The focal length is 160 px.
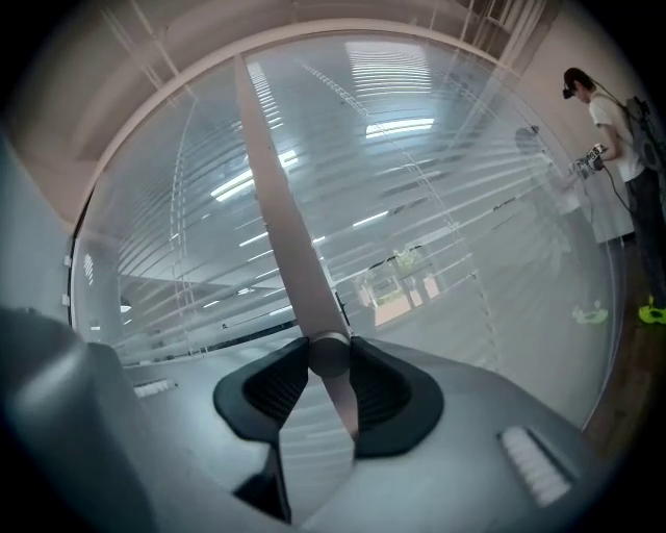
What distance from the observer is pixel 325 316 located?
0.105m

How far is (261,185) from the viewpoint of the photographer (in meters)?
0.118

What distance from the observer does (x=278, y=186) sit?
11.7cm

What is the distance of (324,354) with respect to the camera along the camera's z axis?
0.096m
